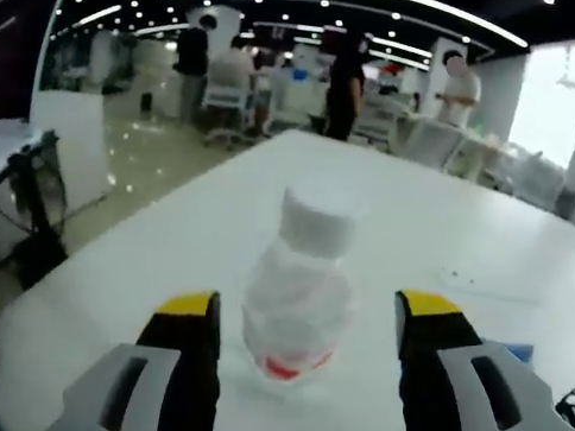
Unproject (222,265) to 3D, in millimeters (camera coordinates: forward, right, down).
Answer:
(283, -75, 59)

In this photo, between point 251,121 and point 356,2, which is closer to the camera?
point 251,121

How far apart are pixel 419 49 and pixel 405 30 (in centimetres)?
54.1

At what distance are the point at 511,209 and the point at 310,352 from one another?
0.84m

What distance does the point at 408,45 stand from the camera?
13.558ft

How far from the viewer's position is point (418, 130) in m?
1.15

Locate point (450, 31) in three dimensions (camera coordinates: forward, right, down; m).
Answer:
(3.164, 3.183, -3.537)

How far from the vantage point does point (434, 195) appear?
1.843ft

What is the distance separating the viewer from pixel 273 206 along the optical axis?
1.354 feet

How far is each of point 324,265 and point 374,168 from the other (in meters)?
0.63

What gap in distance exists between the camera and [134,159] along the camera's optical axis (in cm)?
221.8

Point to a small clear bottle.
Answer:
[302,295]

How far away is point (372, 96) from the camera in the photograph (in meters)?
2.52

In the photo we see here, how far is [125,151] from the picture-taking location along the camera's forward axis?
234.2cm

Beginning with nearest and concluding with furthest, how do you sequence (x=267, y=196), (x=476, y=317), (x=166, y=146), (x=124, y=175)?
1. (x=476, y=317)
2. (x=267, y=196)
3. (x=124, y=175)
4. (x=166, y=146)

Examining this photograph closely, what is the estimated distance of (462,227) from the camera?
43.5 centimetres

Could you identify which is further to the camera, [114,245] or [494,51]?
[494,51]

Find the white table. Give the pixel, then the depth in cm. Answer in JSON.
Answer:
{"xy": [486, 241], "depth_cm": 39.5}

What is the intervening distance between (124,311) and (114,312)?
1.1cm
